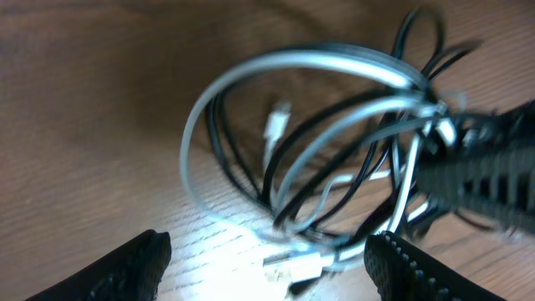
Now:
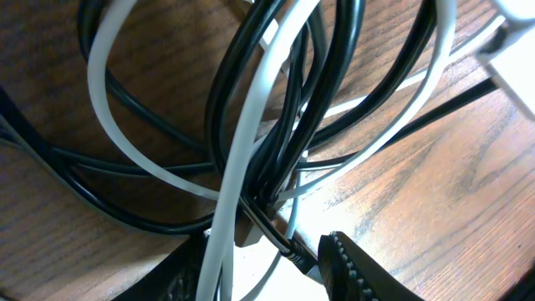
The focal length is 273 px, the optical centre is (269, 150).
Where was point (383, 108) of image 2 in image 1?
[340, 177]
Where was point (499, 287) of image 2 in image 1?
out of view
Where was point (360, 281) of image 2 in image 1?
on the gripper
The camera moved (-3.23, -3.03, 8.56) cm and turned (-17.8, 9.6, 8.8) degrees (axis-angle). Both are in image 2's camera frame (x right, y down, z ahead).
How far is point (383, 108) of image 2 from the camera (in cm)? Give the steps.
In image 1: (340, 177)
Lens distortion: small
With the camera's turn undone = (340, 177) rotated by (17.8, -9.6, -8.8) degrees = (290, 84)
Parallax in x = 290 − 383 = -93 px
Pixels from centre = 290 − 269 = 21 px
Depth = (focal length × move right − pixels from centre × move ahead) / parallax = (273 × (-3.23) − 21 × 8.56) / (-93) = (-881.79 − 179.76) / (-93) = -1061.55 / (-93) = 11.4 cm
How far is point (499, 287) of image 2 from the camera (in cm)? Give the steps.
In image 1: out of view, so can't triangulate
Estimated depth ≈ 22.7 cm
